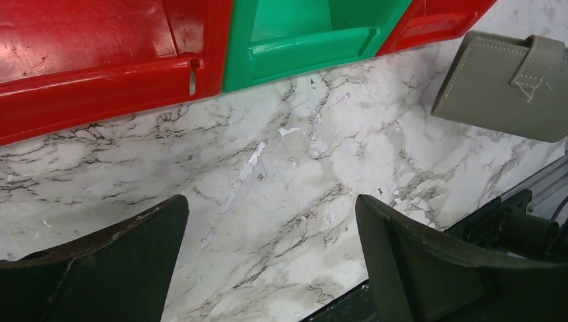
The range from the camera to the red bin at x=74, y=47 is 0.147 m.
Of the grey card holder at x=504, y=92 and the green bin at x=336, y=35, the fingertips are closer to the green bin.
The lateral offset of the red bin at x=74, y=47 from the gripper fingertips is 0.101 m to the left.
